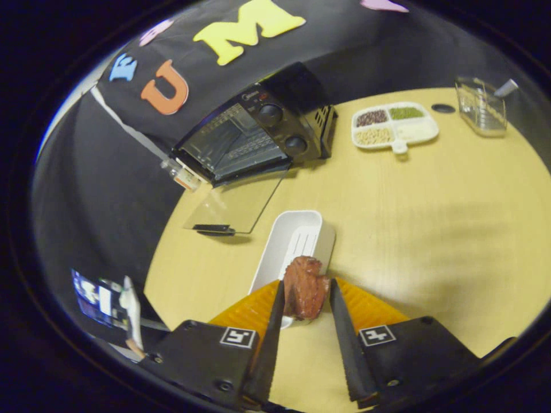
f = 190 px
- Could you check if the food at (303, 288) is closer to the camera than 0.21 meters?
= yes
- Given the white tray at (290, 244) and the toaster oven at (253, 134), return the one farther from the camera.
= toaster oven
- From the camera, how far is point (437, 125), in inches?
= 7.6
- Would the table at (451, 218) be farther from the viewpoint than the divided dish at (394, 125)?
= no
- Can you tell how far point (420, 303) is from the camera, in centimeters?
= 10.8
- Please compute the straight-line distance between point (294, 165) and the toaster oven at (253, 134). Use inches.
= 9.4
